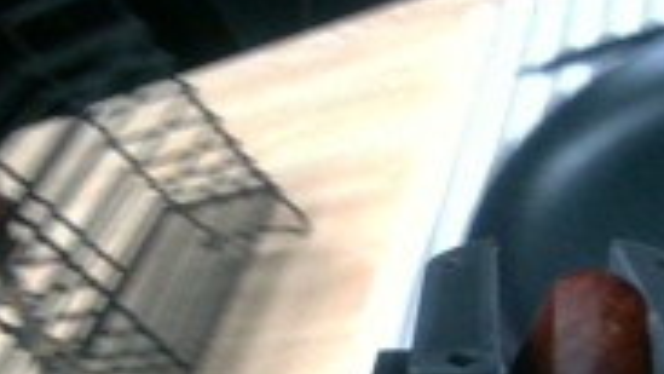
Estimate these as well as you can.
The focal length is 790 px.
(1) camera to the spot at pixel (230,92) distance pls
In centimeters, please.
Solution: Estimated at 60 cm.
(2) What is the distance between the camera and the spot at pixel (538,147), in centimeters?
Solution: 32 cm from the camera.
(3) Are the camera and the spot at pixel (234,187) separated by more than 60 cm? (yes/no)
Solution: No.
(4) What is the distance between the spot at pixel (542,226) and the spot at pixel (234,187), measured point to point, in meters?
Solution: I get 0.23 m.
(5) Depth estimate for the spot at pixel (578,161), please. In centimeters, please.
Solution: 31 cm or so.
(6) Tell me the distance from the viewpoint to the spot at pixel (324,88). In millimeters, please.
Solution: Its depth is about 523 mm.
